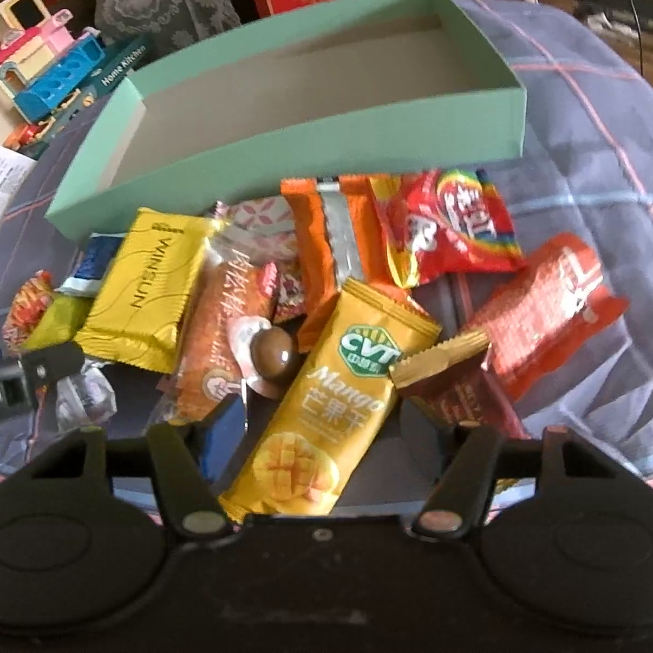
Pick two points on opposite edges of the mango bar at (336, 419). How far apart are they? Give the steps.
Actual size ≈ 4.6 cm
Edges: (287, 391), (373, 440)
Size in the image = √((373 - 287)² + (440 - 391)²) = 99 px
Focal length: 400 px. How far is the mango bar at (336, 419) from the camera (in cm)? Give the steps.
Distance = focal length × actual size / size in the image = 400 × 4.6 / 99 = 18.6 cm
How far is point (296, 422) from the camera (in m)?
0.180
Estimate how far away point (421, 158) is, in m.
0.253
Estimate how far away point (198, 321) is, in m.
0.202
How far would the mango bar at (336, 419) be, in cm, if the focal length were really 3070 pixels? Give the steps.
Distance = focal length × actual size / size in the image = 3070 × 4.6 / 99 = 142.6 cm
